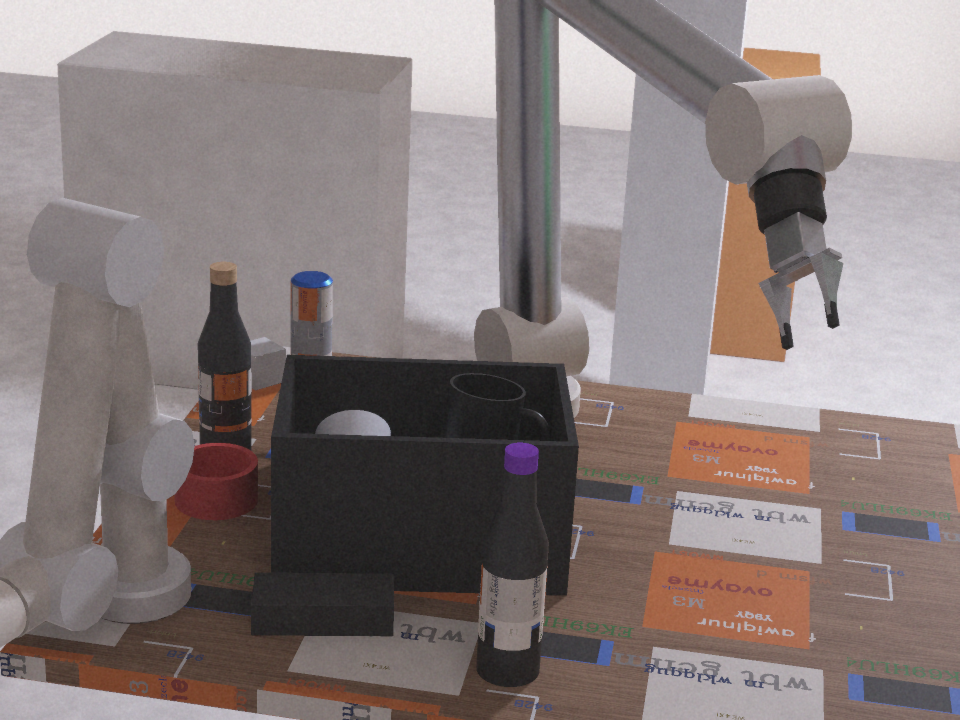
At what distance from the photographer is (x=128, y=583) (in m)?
1.654

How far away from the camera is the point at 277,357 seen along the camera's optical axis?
216.0cm

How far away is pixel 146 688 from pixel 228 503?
0.298 meters

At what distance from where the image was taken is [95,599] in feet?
5.197

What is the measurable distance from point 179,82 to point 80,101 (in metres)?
0.240

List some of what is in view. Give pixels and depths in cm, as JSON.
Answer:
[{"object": "box", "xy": [322, 604], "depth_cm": 163.5}, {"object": "bottle", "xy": [513, 577], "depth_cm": 153.8}]

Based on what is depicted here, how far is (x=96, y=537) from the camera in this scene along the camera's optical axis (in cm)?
180.0

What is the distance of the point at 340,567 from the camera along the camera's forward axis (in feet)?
5.636

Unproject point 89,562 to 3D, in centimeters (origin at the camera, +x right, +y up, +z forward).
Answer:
(-35.7, -18.5, 156.2)

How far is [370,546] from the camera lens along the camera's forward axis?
1.709m

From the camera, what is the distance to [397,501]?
1.689 meters

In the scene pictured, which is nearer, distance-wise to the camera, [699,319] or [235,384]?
[235,384]

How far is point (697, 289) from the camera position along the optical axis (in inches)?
138.51

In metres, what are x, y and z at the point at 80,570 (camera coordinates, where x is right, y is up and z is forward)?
(-0.363, -0.191, 1.553)

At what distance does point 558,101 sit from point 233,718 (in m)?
1.334

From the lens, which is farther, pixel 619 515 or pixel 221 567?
pixel 619 515

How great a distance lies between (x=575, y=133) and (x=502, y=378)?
177.16 inches

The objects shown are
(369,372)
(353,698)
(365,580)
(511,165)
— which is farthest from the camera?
(511,165)
